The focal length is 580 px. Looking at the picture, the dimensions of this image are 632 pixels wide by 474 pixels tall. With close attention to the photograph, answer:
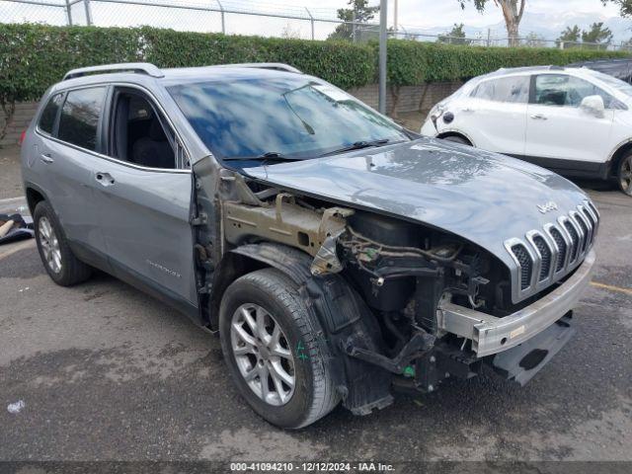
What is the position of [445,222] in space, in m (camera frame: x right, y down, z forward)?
(0.55, -0.06, 2.44)

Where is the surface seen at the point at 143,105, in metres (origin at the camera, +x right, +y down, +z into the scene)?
(-1.16, -0.89, 3.87)

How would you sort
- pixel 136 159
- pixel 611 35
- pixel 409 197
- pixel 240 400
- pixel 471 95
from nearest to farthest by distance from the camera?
pixel 409 197
pixel 240 400
pixel 136 159
pixel 471 95
pixel 611 35

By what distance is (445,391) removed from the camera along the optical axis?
328cm

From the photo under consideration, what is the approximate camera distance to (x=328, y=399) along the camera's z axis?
9.00ft

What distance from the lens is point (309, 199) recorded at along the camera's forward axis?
9.79 feet

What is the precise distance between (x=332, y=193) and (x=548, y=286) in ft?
3.77

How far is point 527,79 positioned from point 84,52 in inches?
310

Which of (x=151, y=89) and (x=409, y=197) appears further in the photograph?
(x=151, y=89)

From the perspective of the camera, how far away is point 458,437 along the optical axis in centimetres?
288

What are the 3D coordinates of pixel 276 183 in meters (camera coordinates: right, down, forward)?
(-0.21, -0.28, 2.97)

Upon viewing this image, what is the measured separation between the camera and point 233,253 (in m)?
3.07

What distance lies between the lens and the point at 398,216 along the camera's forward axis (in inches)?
98.2

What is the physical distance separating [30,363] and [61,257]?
134 centimetres

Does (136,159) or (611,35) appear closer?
(136,159)

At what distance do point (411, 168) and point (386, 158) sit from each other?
0.94 ft

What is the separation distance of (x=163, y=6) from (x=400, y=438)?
491 inches

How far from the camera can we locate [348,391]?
267cm

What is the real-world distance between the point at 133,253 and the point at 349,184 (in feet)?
5.84

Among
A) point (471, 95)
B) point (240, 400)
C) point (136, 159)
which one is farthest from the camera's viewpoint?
point (471, 95)

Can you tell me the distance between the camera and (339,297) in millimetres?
2713

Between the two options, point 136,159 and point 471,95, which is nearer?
point 136,159

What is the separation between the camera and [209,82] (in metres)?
3.82
